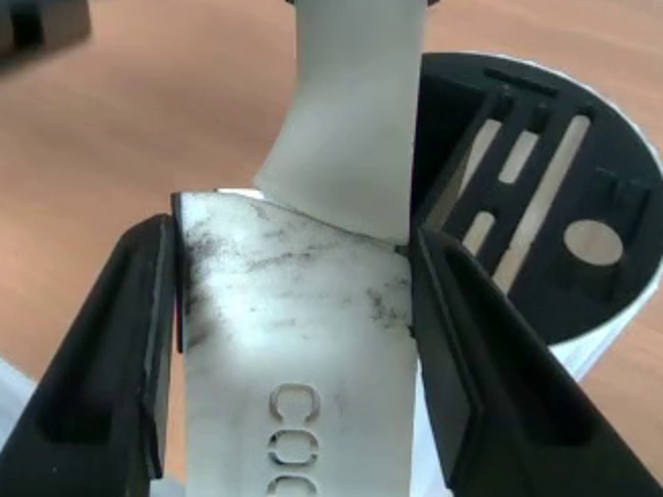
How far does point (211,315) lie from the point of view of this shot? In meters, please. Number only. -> 0.12
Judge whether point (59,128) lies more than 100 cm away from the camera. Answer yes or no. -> No
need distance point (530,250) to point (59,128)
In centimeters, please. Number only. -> 47
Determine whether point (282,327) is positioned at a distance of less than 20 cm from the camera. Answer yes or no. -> Yes
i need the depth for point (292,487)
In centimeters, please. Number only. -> 13
